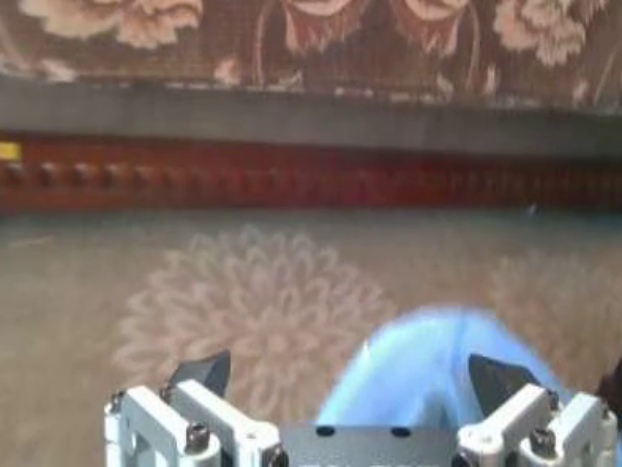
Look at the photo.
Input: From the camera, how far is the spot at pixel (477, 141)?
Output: 36.6 inches
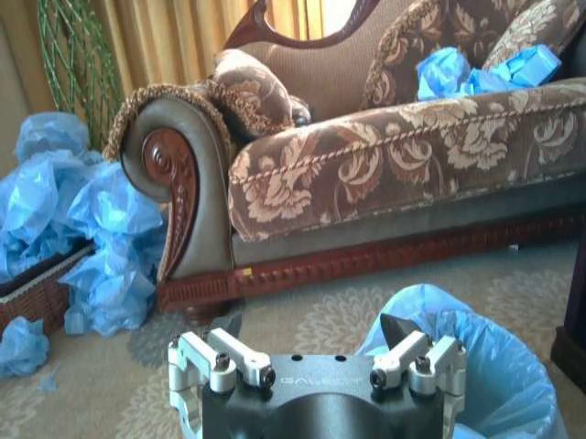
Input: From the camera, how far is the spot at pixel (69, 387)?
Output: 35.9 inches
